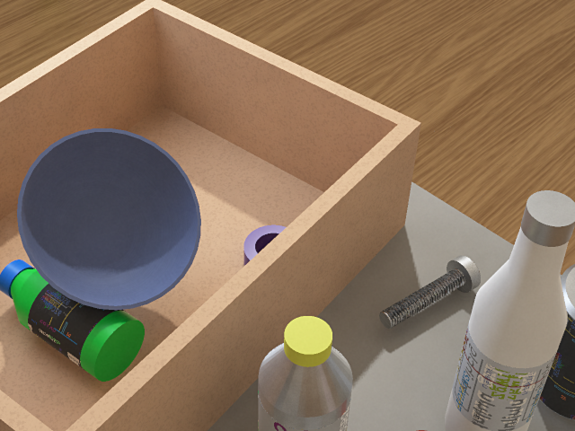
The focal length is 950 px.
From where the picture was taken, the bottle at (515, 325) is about 59.2 cm away.
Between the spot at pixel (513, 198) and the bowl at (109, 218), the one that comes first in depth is the bowl at (109, 218).
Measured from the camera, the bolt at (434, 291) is 78.1 cm away.
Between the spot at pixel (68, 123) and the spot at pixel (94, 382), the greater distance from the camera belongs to the spot at pixel (68, 123).
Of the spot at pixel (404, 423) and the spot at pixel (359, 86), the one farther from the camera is the spot at pixel (359, 86).
